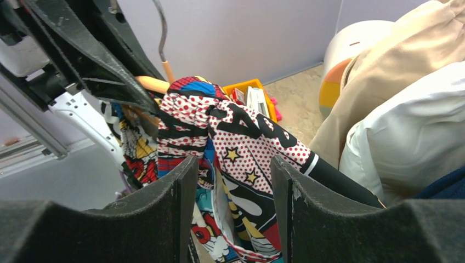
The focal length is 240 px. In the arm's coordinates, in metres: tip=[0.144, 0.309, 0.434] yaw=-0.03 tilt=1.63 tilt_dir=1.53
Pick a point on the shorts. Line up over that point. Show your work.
Shorts: pixel (241, 142)
Going straight down, the gripper lands at: (238, 180)
Error right in the image ≈ 0.005 m
Error up in the image ≈ 0.014 m
Image right, in the arm's axes = (cos(yaw), sin(yaw)) = (cos(-0.03), sin(-0.03)) = (1.000, -0.030)
Image up, in the arm's axes = (-sin(yaw), cos(yaw)) = (0.030, 1.000)
Move = error right · image right + error up · image up = 0.005 · (1.000, -0.030) + 0.014 · (0.030, 1.000) = (0.005, 0.014) m
Goal = tip + move = (0.144, 0.309) + (0.005, 0.014) = (0.149, 0.323) m
Length of the move = √(0.005² + 0.014²) = 0.015 m
Lined up before moving (within 0.02 m)? 0.015 < 0.02, so yes
